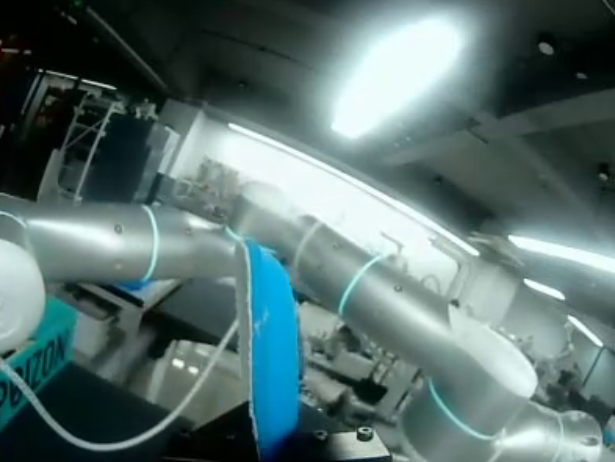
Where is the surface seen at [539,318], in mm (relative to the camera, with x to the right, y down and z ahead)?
(4472, 1432, 5018)

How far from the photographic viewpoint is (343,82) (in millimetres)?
3786

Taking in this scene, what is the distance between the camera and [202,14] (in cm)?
327.8

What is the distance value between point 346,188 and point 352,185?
0.128m

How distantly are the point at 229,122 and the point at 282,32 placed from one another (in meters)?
2.773

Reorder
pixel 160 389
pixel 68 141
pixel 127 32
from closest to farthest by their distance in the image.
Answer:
pixel 160 389
pixel 127 32
pixel 68 141

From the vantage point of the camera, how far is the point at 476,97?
107.36 inches

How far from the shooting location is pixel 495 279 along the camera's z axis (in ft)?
17.727

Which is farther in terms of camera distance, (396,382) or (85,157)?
(85,157)

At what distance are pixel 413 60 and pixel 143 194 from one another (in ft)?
6.632

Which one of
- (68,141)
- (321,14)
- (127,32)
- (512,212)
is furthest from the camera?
(512,212)

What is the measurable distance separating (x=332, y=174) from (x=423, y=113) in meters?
2.287

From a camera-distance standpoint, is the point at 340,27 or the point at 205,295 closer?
the point at 205,295

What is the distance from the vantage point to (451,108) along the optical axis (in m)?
3.313

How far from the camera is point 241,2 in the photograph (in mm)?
2724

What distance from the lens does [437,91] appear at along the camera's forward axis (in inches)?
119.00

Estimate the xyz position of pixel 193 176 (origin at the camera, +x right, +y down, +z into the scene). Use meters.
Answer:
(-2.029, -1.036, 5.693)

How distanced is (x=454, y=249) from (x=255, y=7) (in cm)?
498.8

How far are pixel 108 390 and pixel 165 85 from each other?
18.115 ft

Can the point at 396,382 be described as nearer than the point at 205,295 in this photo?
No

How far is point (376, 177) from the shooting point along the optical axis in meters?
5.764

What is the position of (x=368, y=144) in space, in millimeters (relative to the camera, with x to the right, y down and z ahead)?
(1075, -1519, 5604)

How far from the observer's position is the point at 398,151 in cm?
477.5
